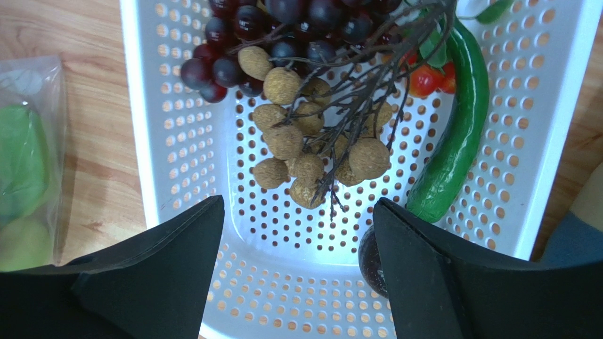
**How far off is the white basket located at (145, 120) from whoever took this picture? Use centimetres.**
18.2 cm

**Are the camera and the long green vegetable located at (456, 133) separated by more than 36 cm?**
No

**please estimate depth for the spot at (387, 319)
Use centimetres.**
24.1 cm

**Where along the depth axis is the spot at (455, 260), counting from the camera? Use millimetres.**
72 mm

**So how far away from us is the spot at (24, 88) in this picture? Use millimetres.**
274 mm

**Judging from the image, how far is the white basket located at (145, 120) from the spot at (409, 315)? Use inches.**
6.7 in

